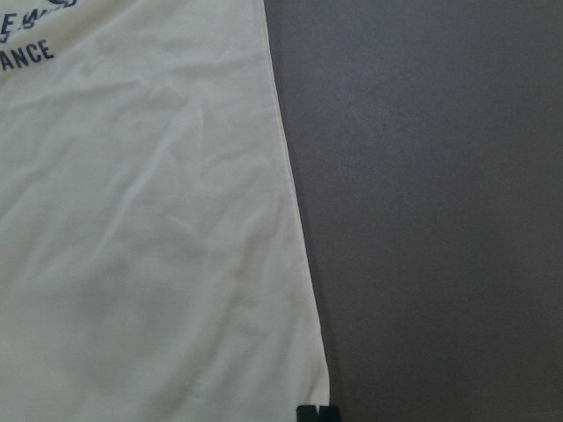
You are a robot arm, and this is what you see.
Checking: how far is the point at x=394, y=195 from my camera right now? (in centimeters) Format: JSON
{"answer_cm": 19.5}
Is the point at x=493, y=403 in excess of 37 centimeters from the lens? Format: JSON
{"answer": false}
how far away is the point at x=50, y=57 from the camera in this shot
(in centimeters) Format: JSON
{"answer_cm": 22.9}
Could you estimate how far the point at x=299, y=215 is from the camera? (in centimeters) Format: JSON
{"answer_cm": 19.1}
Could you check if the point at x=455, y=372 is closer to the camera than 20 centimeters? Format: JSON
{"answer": true}
